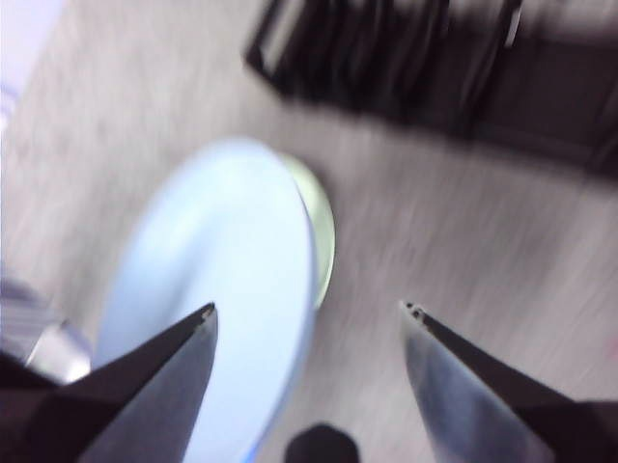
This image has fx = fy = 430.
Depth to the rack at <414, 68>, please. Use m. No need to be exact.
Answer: 0.39 meters
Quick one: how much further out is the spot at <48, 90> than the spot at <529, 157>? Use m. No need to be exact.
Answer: 0.37 meters
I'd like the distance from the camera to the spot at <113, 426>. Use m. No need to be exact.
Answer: 0.07 meters
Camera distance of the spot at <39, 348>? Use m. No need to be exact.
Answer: 0.59 meters
